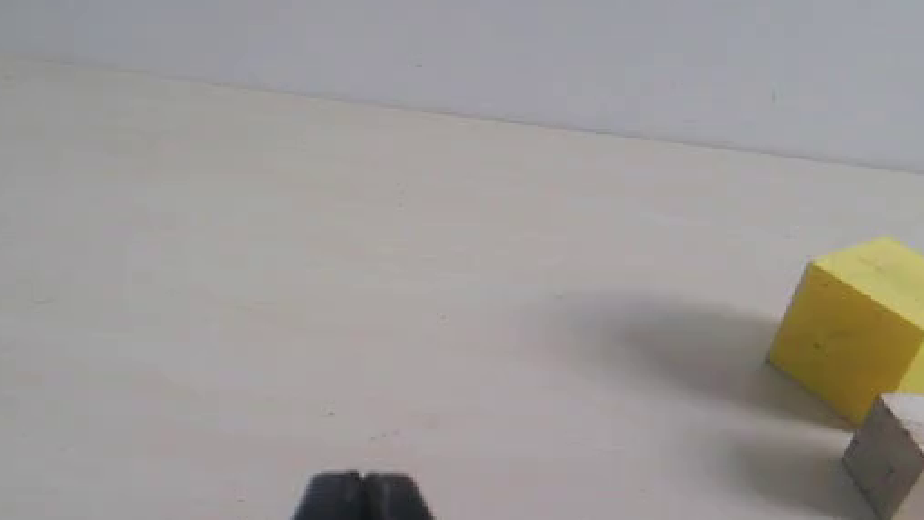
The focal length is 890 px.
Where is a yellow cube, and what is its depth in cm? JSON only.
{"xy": [861, 332], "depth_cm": 39.9}
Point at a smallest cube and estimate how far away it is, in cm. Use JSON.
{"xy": [894, 459], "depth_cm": 35.9}
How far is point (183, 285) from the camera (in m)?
0.46
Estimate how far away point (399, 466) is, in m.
0.37
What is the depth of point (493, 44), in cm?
62.8
